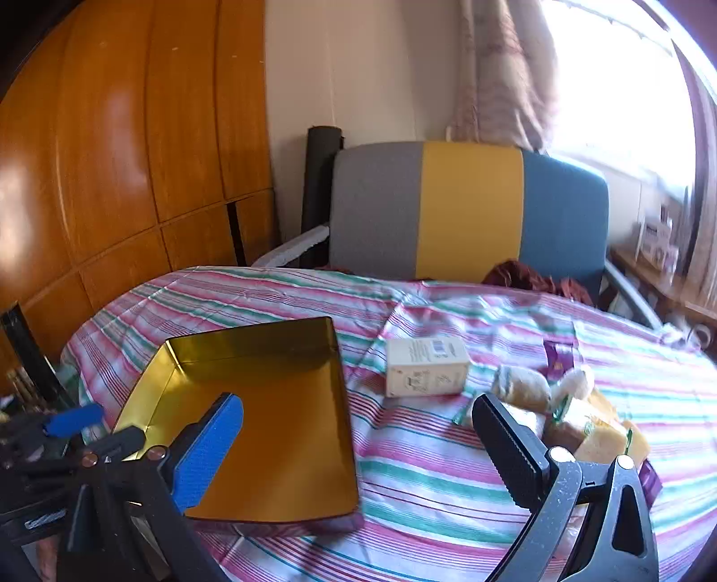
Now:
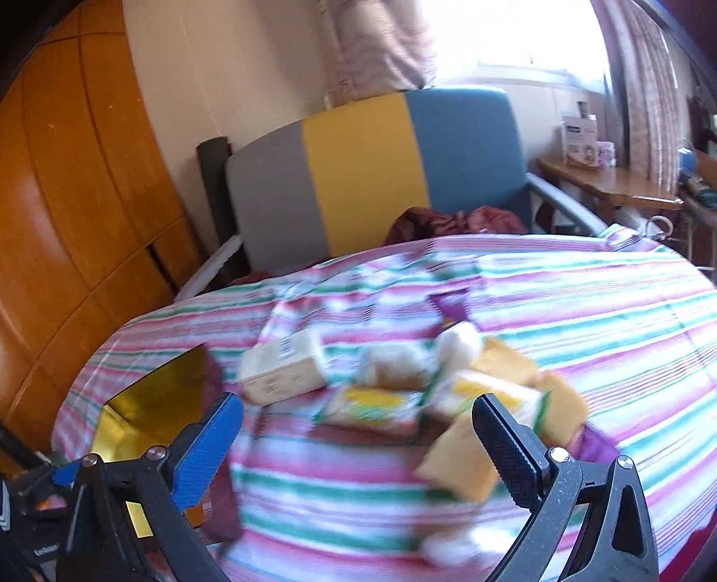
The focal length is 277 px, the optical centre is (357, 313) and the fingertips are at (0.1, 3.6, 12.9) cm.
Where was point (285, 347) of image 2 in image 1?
[438, 347]
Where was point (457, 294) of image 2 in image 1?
[564, 346]
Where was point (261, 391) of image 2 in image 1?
[404, 381]
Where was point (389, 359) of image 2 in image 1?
[525, 381]
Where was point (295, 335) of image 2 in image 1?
[438, 339]
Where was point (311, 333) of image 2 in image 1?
[461, 341]
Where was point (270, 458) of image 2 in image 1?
[402, 450]
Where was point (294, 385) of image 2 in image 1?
[434, 385]
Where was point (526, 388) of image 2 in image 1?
[622, 426]
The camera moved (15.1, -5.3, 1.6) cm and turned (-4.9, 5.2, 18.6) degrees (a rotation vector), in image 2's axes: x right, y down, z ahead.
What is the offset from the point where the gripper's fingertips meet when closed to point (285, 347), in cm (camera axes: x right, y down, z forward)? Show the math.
Same point in image 1: (438, 347)
Lens distortion: small
Without the rotation = (438, 347) rotated by (4.9, -5.2, -18.6) degrees = (414, 300)
Shift in x = 414 - 285 = 129 px
Pixels from centre = 414 - 357 = 57 px
Depth = (focal length · move right - pixels from centre · move ahead) / shift = (277 · 15.1 - 57 · 1.6) / 129 = (4182.7 - 91.2) / 129 = 4091.5 / 129 = 31.7 cm
Right of the camera ≈ -8.5 cm
Down from the camera ≈ 4.0 cm
From the fingertips = (right, down, depth) - fingertips = (-8.5, 4.0, 31.7) - (0.1, 3.6, 12.9) = (-8.6, 0.4, 18.8) cm
Would the fingertips close on that exact spot? no
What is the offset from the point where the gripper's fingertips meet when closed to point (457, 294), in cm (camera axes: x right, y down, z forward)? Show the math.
Same point in image 1: (564, 346)
Lens distortion: too large to triangulate
Depth ≈ 33.5 cm
Right of the camera ≈ 12.8 cm
Down from the camera ≈ -2.4 cm
From the fingertips = (right, down, depth) - fingertips = (12.8, -2.4, 33.5) - (0.1, 3.6, 12.9) = (12.7, -6.0, 20.6) cm
Would the fingertips close on that exact spot? no
